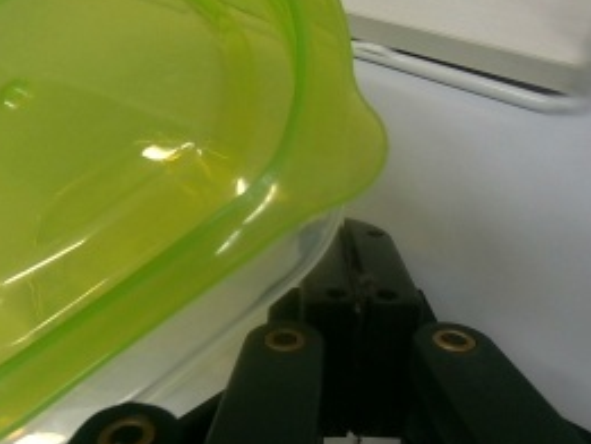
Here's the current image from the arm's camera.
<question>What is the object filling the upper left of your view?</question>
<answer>A lidded plastic container</answer>
<question>How far away does the tub seen at (x=62, y=195) sit from the point where this was shot? (in centimeters) Reply in plain English.</question>
<answer>Looks like 14.1 cm.</answer>
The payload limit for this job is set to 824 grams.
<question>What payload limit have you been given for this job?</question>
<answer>My payload limit for this job is 824 grams.</answer>
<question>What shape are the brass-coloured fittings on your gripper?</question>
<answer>Round rings</answer>
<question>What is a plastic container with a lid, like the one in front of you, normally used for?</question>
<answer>Storing food</answer>
<question>How far off is the point at (x=62, y=411) from whoever took this picture? (in centimeters) Reply in plain English.</question>
<answer>It's 10.2 cm away.</answer>
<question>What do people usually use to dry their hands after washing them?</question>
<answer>A towel</answer>
<question>Give me the range from the camera to the point at (x=254, y=55). (in centimeters) Reply in plain English.</question>
<answer>Estimated at 16.5 cm.</answer>
